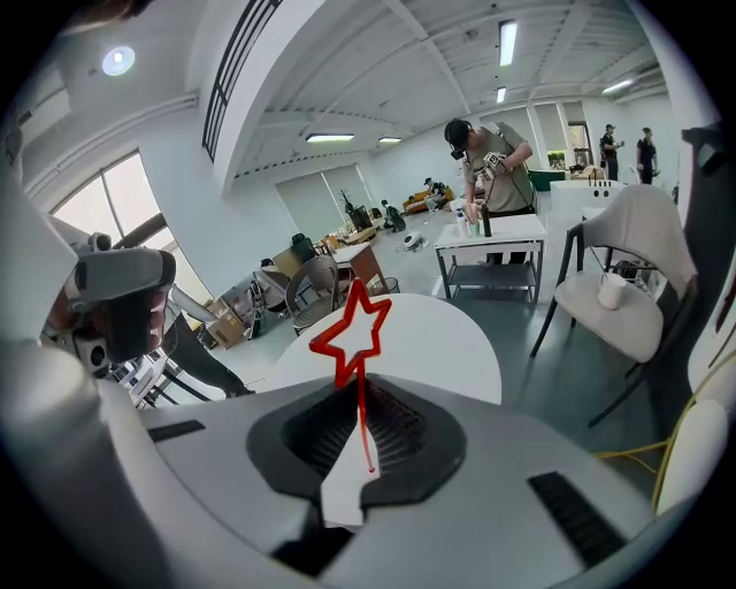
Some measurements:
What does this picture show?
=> It shows a wide-angle view from a gripper in a busy indoor workspace with furniture and people in the background.
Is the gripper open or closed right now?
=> It looks closed, or nearly so, around the stem of a red object.
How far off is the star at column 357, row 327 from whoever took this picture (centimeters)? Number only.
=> 46
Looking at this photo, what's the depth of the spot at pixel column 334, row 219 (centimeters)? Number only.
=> 491
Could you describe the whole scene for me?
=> A fisheye view shows a bright, white-walled workspace with tables, chairs and several people. In the foreground is a grey gripper with a red star-shaped outline in front of it and a round white table beyond. Further back, a person wearing a cap leans over a white table with bottles on it.
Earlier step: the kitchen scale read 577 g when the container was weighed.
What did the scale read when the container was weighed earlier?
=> The scale read 577 g.
